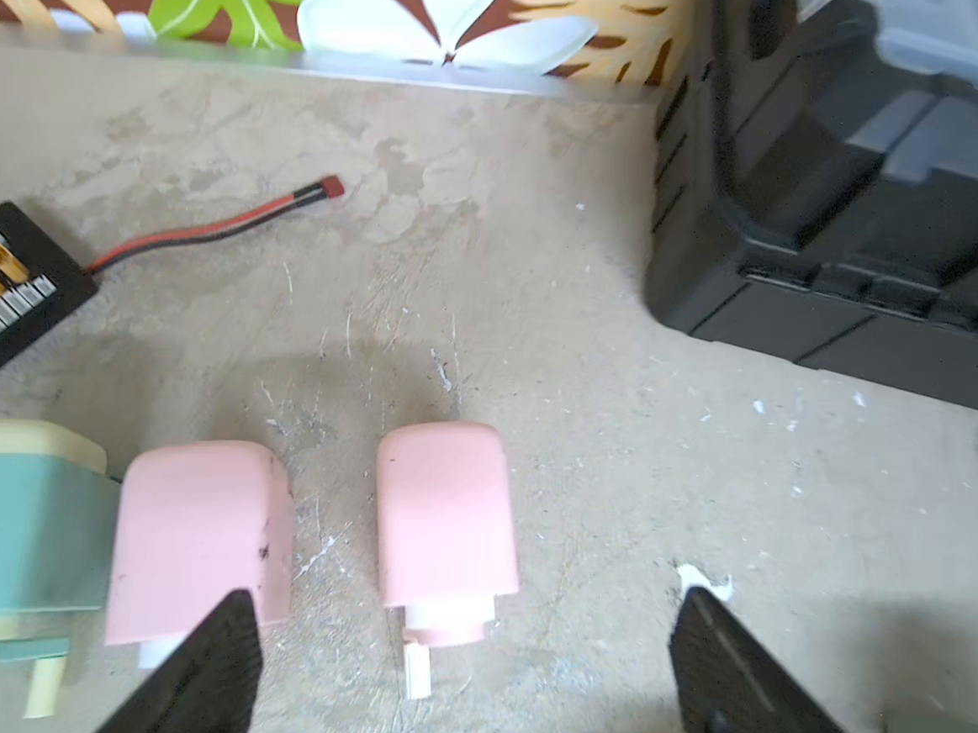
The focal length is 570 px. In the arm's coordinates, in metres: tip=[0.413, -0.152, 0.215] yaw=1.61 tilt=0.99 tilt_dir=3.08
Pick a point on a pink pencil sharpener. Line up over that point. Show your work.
Pink pencil sharpener: at (450, 568)
Where the gripper would land: (420, 633)
Offset right in the picture ≈ 0.010 m
Offset up in the picture ≈ 0.021 m
Picture right, in the arm's axes = (cos(yaw), sin(yaw)) = (cos(1.61), sin(1.61)) = (-0.039, 0.999)
Picture up, in the arm's axes = (-sin(yaw), cos(yaw)) = (-0.999, -0.039)
Move = offset right × picture right + offset up × picture up = 0.010 × (-0.039, 0.999) + 0.021 × (-0.999, -0.039) = (-0.021, 0.009) m
Target = tip + move = (0.413, -0.152) + (-0.021, 0.009) = (0.392, -0.143) m
Length of the move = √((-0.021)² + 0.009²) = 0.023 m
Lined up before the move (within 0.02 m)? 0.023 ≥ 0.02, so no
